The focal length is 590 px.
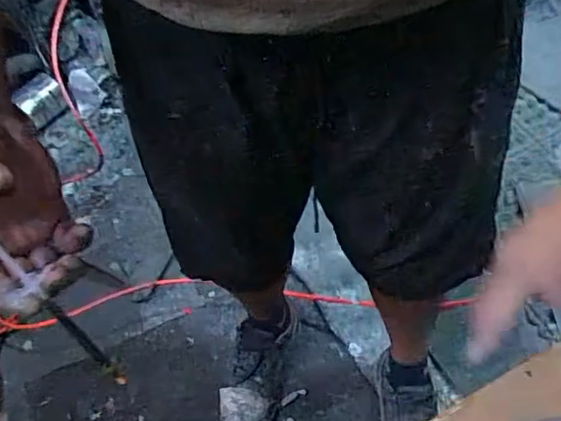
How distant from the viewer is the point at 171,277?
127.1cm

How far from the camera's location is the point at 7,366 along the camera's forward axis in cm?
114.5

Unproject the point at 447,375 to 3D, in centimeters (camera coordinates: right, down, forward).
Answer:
(31.0, 31.2, 107.3)

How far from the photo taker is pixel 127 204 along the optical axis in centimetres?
138.3

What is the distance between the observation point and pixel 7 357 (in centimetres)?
116.0

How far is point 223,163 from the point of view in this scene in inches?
33.46

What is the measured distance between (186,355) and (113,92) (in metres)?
0.73

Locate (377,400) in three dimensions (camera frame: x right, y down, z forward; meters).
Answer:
(0.183, 0.362, 1.081)

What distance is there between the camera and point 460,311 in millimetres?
1100

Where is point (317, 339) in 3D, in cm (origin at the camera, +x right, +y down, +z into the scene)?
(7.2, 25.7, 114.2)

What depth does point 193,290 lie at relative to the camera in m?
1.24

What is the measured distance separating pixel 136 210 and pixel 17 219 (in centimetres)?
98.1

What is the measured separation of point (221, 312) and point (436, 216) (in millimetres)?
672

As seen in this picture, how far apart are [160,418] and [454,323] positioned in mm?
588

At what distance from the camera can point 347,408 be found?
1071 millimetres

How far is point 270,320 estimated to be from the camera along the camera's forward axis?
1058 millimetres
